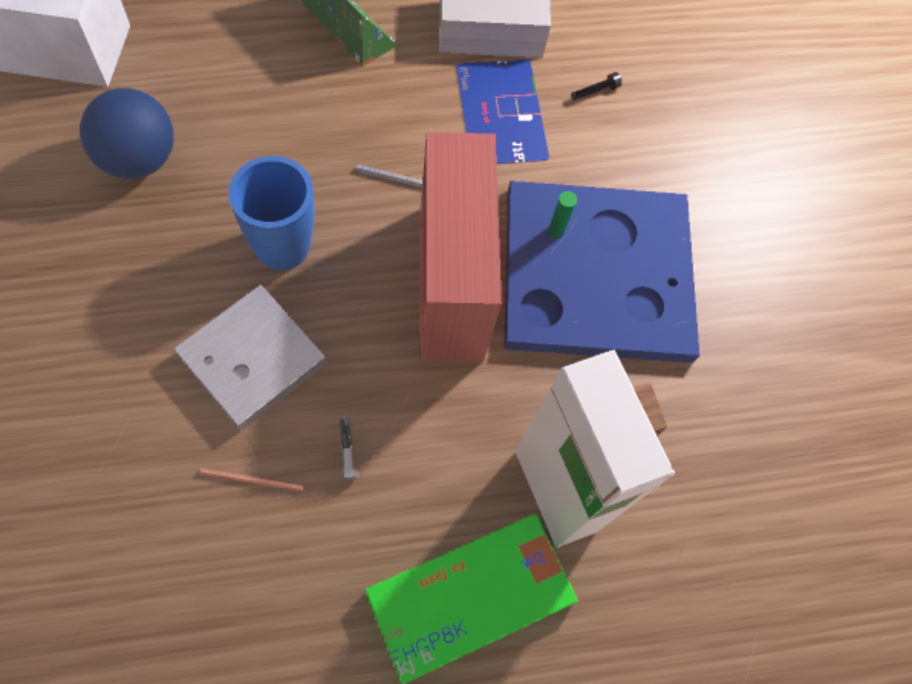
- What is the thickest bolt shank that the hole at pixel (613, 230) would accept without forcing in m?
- 0.031 m
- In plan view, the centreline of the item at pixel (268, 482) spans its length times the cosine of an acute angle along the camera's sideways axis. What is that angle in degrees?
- 8 degrees
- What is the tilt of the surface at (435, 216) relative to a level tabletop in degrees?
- 1 degree
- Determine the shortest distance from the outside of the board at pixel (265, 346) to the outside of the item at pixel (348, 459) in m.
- 0.033 m
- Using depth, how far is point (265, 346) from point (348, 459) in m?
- 0.084 m
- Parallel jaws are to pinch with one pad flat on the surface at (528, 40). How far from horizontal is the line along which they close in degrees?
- 0 degrees
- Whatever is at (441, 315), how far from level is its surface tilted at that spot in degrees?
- 90 degrees
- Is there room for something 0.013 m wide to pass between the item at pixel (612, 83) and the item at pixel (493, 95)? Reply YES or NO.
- YES
